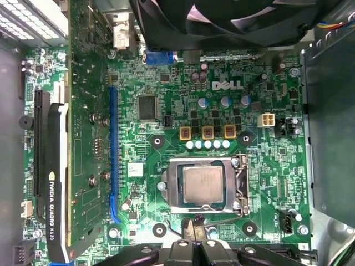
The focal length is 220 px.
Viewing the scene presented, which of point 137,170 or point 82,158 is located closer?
point 82,158

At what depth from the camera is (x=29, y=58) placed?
0.648ft

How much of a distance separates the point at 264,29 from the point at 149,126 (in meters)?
0.11

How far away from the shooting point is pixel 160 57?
0.18 meters

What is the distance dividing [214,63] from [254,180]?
10.6 centimetres

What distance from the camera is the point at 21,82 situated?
0.19 metres

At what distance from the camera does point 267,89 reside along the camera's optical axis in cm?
18.7

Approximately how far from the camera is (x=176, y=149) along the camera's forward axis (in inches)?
7.38

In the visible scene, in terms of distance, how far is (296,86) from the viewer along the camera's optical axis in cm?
18.7

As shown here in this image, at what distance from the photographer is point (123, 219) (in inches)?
7.31

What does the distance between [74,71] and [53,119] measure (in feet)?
0.10

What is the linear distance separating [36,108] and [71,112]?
9.0 centimetres

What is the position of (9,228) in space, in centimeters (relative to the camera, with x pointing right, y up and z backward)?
(-14.2, -7.8, -18.5)

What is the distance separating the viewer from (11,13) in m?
0.15

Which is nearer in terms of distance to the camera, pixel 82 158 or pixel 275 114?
pixel 82 158

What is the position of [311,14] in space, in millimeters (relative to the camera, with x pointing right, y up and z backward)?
(69, 63, -112)
